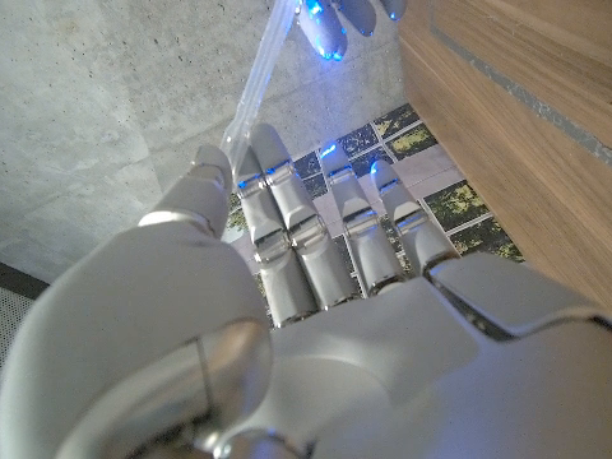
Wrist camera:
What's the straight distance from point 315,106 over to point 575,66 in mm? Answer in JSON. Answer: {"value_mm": 689}
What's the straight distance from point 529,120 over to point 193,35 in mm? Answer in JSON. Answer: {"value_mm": 748}
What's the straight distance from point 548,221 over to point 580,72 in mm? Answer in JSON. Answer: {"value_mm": 194}
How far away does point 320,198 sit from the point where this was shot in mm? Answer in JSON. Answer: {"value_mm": 801}
